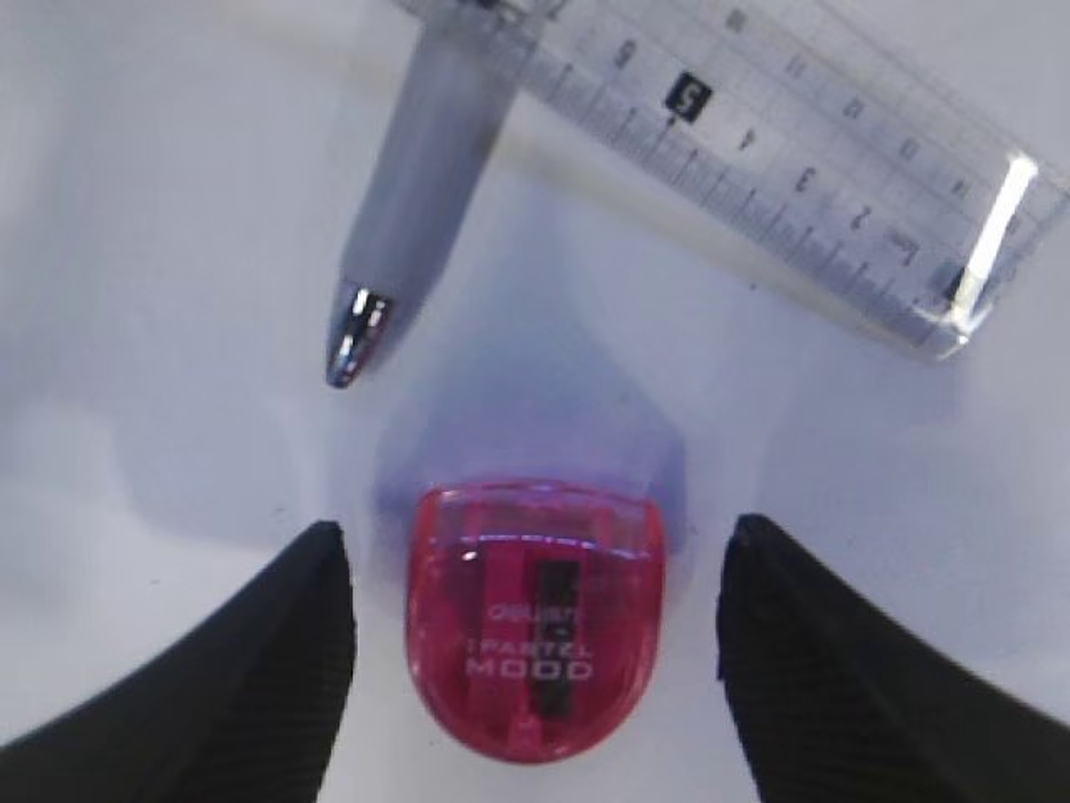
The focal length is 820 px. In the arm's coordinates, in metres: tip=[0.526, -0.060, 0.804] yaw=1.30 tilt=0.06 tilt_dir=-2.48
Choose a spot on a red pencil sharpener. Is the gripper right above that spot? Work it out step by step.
Red pencil sharpener: pixel (535, 614)
Where the gripper would land: (530, 541)
Error right in the image ≈ 0.002 m
Error up in the image ≈ -0.006 m
Image right, in the arm's axes = (cos(yaw), sin(yaw)) = (cos(1.30), sin(1.30)) = (0.267, 0.964)
Image up, in the arm's axes = (-sin(yaw), cos(yaw)) = (-0.964, 0.267)
Move = error right × image right + error up × image up = 0.002 × (0.267, 0.964) + (-0.006) × (-0.964, 0.267) = (0.006, 0.000) m
Goal = tip + move = (0.526, -0.060) + (0.006, 0.000) = (0.532, -0.060) m
Distance to move = √(0.006² + 0.000²) = 0.006 m
Lined up (within 0.02 m)? 0.006 < 0.02, so yes
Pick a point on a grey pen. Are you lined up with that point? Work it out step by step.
Grey pen: pixel (420, 184)
Where the gripper would land: (530, 541)
Error right in the image ≈ -0.015 m
Error up in the image ≈ 0.051 m
Image right, in the arm's axes = (cos(yaw), sin(yaw)) = (cos(1.30), sin(1.30)) = (0.267, 0.964)
Image up, in the arm's axes = (-sin(yaw), cos(yaw)) = (-0.964, 0.267)
Move = error right × image right + error up × image up = -0.015 × (0.267, 0.964) + 0.051 × (-0.964, 0.267) = (-0.053, -0.001) m
Goal = tip + move = (0.526, -0.060) + (-0.053, -0.001) = (0.473, -0.061) m
Distance to move = √((-0.053)² + (-0.001)²) = 0.053 m
Lined up (within 0.02 m)? 0.053 ≥ 0.02, so no
